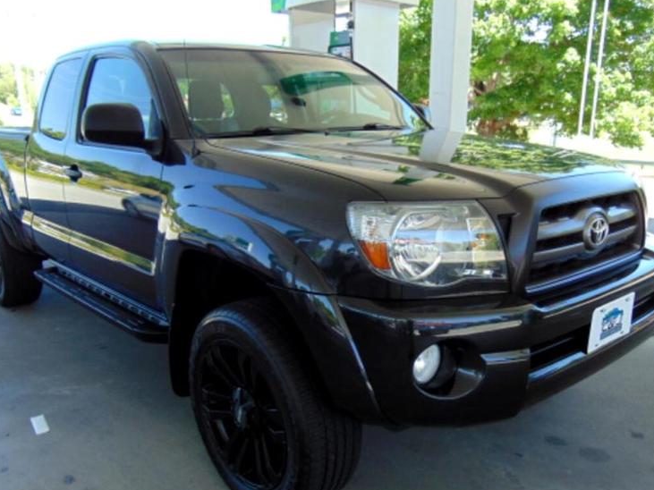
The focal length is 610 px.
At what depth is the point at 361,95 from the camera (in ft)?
11.0

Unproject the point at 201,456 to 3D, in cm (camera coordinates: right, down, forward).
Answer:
(-53, 89, 255)

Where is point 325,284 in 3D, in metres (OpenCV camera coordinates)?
(-0.01, 0.12, 1.78)

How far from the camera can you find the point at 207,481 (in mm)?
2380

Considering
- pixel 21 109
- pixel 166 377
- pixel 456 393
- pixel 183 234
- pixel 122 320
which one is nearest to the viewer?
pixel 456 393

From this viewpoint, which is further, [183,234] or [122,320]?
[122,320]

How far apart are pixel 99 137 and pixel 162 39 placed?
68 centimetres

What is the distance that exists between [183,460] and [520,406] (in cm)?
143

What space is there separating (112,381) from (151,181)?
1308 mm

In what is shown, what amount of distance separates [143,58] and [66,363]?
1809 millimetres

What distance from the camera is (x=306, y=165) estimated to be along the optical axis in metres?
2.03

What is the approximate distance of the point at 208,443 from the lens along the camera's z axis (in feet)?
7.77

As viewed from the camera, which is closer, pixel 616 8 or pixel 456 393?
pixel 456 393

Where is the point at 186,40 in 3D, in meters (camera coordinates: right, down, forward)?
(-0.68, -0.99, 3.02)

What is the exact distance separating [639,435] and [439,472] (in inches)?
37.9

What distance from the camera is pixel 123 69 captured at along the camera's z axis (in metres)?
2.97

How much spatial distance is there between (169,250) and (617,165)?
1.78m

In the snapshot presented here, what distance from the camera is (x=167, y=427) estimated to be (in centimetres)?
278

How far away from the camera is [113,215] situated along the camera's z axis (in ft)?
9.29

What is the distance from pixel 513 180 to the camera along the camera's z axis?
1934mm

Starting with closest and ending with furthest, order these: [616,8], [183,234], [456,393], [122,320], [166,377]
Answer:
1. [456,393]
2. [183,234]
3. [122,320]
4. [166,377]
5. [616,8]

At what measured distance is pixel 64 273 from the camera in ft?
11.9
